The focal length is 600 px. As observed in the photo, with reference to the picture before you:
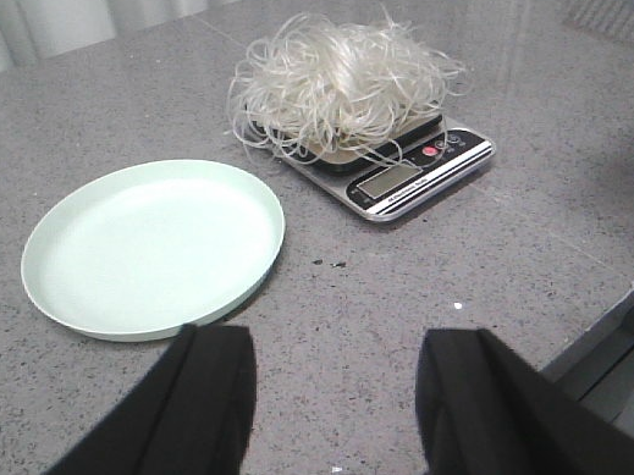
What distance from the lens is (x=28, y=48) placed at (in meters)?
0.730

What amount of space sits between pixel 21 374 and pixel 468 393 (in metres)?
0.355

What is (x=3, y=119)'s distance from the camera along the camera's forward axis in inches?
24.28

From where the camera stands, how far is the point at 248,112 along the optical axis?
51.9 centimetres

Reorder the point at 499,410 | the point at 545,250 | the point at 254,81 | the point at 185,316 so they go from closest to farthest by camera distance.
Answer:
the point at 499,410
the point at 185,316
the point at 545,250
the point at 254,81

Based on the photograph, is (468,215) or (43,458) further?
(468,215)

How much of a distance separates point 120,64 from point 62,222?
0.995 feet

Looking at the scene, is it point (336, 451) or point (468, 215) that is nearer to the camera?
point (336, 451)

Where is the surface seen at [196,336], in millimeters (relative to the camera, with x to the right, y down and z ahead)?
(-21, 18, 108)

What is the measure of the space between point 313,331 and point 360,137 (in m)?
0.177

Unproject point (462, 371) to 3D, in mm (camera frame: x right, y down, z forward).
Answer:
(24, 22, 100)

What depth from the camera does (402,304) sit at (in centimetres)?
40.2

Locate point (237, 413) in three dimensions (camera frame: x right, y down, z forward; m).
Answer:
(-0.013, 0.028, 0.097)

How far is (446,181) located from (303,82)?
0.137 metres

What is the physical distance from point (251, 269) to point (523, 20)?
1.736ft

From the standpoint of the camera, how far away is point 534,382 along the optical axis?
8.9 centimetres

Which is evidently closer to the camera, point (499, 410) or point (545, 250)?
point (499, 410)

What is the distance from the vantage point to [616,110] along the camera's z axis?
1.877 feet

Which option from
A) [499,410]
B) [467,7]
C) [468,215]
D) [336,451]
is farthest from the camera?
[467,7]

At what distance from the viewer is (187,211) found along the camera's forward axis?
18.87 inches

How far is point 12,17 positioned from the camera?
707 millimetres

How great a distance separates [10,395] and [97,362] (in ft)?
0.165

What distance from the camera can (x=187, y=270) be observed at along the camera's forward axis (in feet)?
1.412
